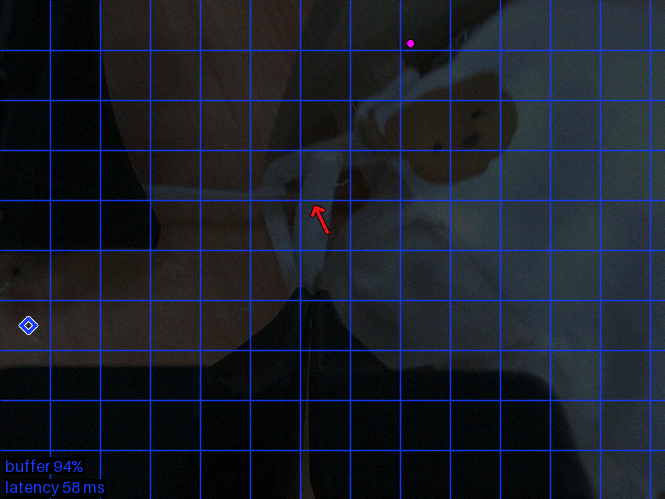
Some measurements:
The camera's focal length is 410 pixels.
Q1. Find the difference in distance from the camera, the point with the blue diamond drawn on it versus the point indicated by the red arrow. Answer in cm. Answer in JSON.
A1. {"estimate_cm": 7.2}

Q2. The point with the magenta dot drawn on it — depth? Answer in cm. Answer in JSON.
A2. {"estimate_cm": 15.0}

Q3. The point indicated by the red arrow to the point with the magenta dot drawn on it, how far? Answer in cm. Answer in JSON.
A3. {"estimate_cm": 7.7}

